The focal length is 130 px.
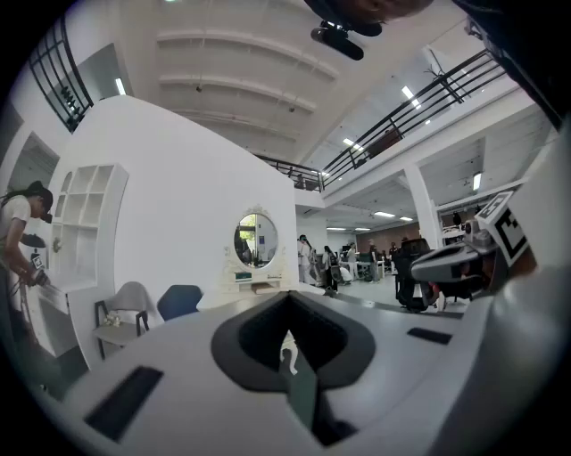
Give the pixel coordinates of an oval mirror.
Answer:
(255, 239)

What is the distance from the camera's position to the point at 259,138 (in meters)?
4.480

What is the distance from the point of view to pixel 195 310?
96.7 centimetres

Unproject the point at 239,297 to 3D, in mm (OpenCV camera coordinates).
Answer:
(-380, 560, 994)

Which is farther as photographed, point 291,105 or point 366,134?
point 291,105

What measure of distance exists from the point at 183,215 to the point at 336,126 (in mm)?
4105

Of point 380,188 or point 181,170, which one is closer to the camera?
point 181,170

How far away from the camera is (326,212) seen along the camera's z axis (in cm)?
407.2

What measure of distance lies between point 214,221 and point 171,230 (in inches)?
16.90

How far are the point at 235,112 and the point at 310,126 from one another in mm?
2520

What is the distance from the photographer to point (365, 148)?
97.73 inches

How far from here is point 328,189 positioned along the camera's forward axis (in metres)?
3.351

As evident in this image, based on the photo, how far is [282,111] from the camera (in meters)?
3.521

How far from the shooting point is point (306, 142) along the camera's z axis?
4132mm

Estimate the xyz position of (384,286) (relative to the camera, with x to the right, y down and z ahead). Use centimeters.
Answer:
(272.6, 161.0, 307.2)

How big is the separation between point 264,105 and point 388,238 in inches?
266.25

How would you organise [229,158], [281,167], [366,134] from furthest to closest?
1. [281,167]
2. [366,134]
3. [229,158]

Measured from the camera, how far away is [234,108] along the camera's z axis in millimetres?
3267
